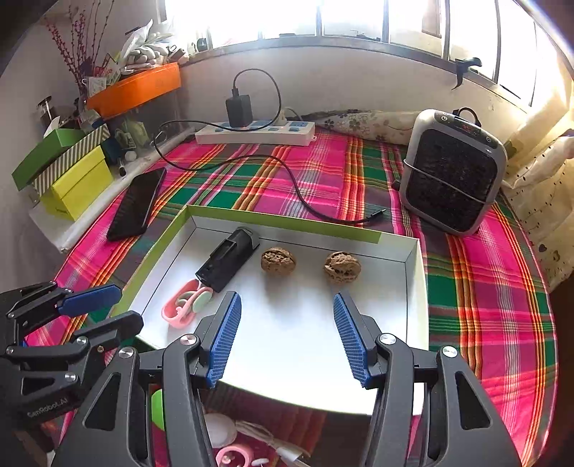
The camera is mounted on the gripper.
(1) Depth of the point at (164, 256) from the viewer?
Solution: roughly 20.0 cm
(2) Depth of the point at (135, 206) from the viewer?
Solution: roughly 27.9 cm
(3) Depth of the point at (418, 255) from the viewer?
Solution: roughly 16.5 cm
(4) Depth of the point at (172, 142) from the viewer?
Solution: roughly 48.2 cm
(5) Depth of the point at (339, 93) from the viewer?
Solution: roughly 38.8 cm
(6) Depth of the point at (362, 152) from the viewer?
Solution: roughly 36.1 cm
